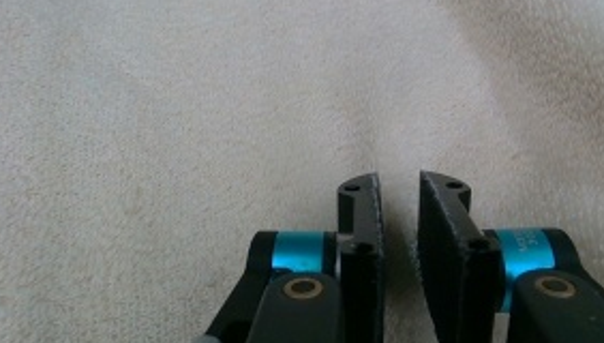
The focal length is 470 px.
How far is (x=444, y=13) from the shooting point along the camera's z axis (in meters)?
0.162

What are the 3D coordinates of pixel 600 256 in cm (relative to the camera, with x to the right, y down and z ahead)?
(8.2, 2.3, 11.9)

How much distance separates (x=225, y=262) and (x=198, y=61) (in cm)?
7.3

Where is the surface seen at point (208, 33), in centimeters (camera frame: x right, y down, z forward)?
(-3.2, -4.8, 16.8)

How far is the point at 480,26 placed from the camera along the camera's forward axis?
156 millimetres

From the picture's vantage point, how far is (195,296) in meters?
0.115

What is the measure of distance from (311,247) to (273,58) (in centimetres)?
9.5

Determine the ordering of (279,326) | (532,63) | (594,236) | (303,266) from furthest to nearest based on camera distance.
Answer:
(532,63) > (594,236) > (303,266) > (279,326)

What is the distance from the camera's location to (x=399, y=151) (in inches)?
5.60

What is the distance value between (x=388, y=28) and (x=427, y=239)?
0.094m

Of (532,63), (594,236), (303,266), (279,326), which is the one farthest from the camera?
(532,63)

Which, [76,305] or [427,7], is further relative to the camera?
[427,7]

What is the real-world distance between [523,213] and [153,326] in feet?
0.341

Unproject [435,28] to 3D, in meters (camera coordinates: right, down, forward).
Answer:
(0.047, -0.050, 0.162)

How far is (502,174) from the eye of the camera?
13.6 cm

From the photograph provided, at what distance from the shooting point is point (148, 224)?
0.138m

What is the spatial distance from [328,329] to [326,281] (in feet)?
0.035

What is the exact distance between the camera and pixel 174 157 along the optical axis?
14.8 centimetres

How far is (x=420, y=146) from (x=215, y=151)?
2.51 inches

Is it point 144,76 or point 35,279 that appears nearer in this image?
point 35,279

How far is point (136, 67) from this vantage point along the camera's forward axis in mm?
164

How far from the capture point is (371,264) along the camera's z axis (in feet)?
0.246
